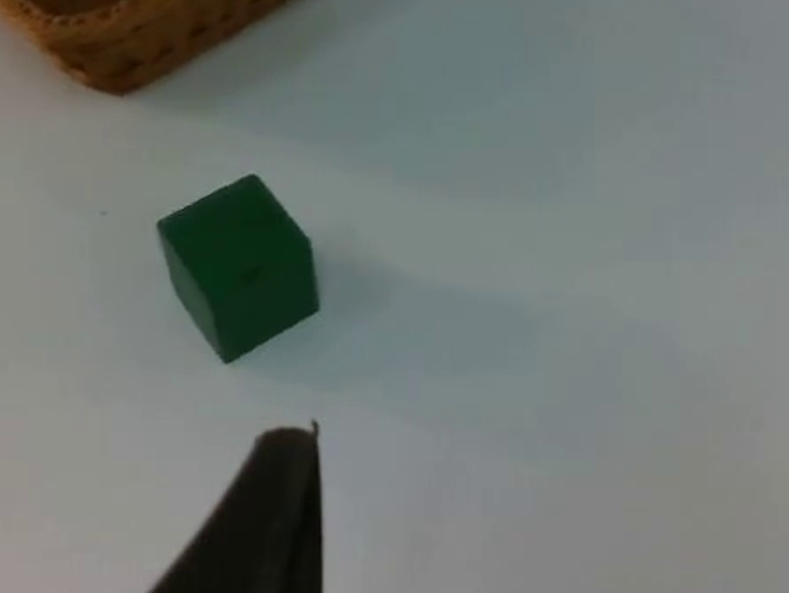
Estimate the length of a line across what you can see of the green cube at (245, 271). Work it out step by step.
Actual span ~ 6.6 cm
Edges: (204, 198), (280, 331)
Span in pixels = sqrt((280 - 204)**2 + (331 - 198)**2) = 153 px
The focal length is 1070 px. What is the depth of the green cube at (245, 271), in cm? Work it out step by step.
Distance from the camera = focal length * actual span / span in pixels = 1070 * 6.6 / 153 = 46.2 cm
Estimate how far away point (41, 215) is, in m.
0.521
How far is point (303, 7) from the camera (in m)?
0.614
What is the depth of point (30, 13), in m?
0.518
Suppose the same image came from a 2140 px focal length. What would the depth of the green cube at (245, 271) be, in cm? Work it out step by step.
Distance from the camera = focal length * actual span / span in pixels = 2140 * 6.6 / 153 = 92.3 cm
